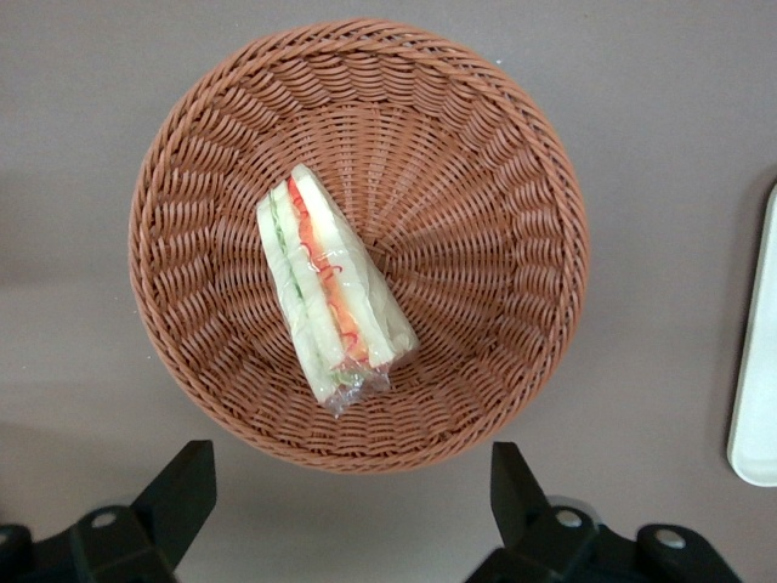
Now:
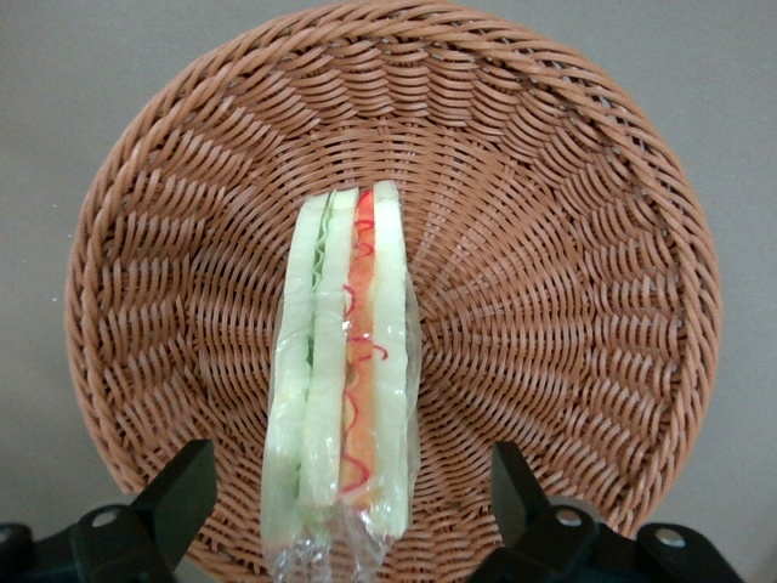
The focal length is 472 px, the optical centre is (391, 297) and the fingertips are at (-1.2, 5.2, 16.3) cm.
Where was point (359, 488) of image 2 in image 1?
[355, 345]
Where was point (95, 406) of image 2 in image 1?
[205, 400]
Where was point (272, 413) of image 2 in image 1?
[293, 336]
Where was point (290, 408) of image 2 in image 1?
[300, 326]
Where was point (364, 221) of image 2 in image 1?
[297, 198]
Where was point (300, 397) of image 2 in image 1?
[303, 317]
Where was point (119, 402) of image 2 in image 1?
[218, 392]
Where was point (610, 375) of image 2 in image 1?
[528, 262]
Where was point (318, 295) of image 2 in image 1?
[288, 257]
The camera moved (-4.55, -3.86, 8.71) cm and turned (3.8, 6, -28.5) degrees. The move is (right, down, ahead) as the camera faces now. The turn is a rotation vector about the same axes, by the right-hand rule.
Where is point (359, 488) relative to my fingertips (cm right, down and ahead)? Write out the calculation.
In image 1: (355, 345)
Lens distortion: small
Without the rotation = (355, 345) rotated by (-3.8, -6, 28.5) degrees = (279, 341)
Disparity in y = 341 - 488 = -147 px
Pixels from centre = 341 - 297 = 44 px
Depth = (focal length × move down - pixels from centre × move ahead) / disparity = (472 × (-3.86) - 44 × 8.71) / (-147) = (-1821.92 - 383.24) / (-147) = -2205.16 / (-147) = 15.0 cm
Right of the camera = (x - centre x) × depth / focal length = (359 - 391) × 15.0 / 472 = -1.0 cm
Down from the camera = (y - centre y) × depth / focal length = (488 - 297) × 15.0 / 472 = 6.1 cm
From the fingertips = (right, down, depth) - fingertips = (-1.0, 6.1, 15.0) - (-1.2, 5.2, 16.3) = (0.2, 0.9, -1.3) cm
Between the fingers? yes
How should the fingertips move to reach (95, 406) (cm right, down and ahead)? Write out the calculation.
In image 1: (205, 400)
Lens distortion: small
Without the rotation = (205, 400) rotated by (-3.8, -6, 28.5) degrees = (108, 317)
Disparity in y = 317 - 406 = -89 px
Pixels from centre = 317 - 297 = 20 px
Depth = (focal length × move down - pixels from centre × move ahead) / disparity = (472 × (-3.86) - 20 × 8.71) / (-89) = (-1821.92 - 174.2) / (-89) = -1996.12 / (-89) = 22.4 cm
Right of the camera ≈ -14.2 cm
Down from the camera ≈ 5.2 cm
From the fingertips = (right, down, depth) - fingertips = (-14.2, 5.2, 22.4) - (-1.2, 5.2, 16.3) = (-13.0, 0.0, 6.1) cm
Between the fingers? no
